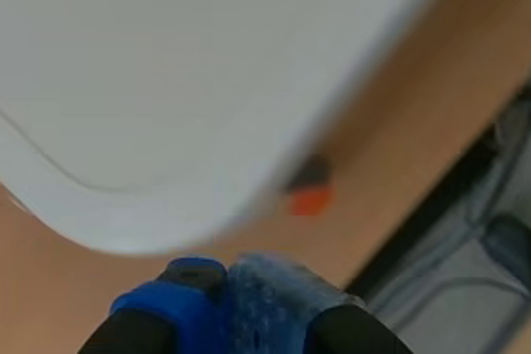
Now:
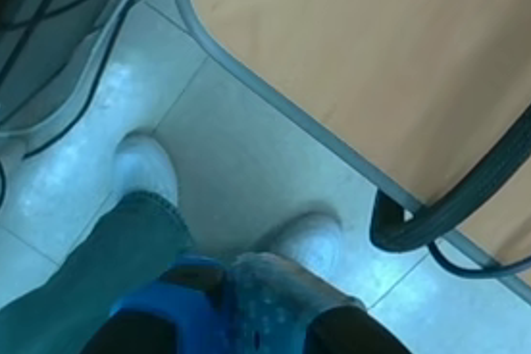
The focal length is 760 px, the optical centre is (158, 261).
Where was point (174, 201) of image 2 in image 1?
out of view
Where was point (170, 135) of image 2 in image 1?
out of view
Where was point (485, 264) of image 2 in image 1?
out of view
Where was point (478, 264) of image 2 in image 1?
out of view
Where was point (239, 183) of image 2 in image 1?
out of view
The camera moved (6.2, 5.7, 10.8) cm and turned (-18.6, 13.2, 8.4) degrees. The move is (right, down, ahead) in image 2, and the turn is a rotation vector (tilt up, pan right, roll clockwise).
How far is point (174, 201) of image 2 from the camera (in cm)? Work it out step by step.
Match in image 1: out of view, so can't triangulate
Estimated depth ≈ 113.2 cm
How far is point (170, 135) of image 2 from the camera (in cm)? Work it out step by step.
Match in image 1: out of view, so can't triangulate
Estimated depth ≈ 109.7 cm
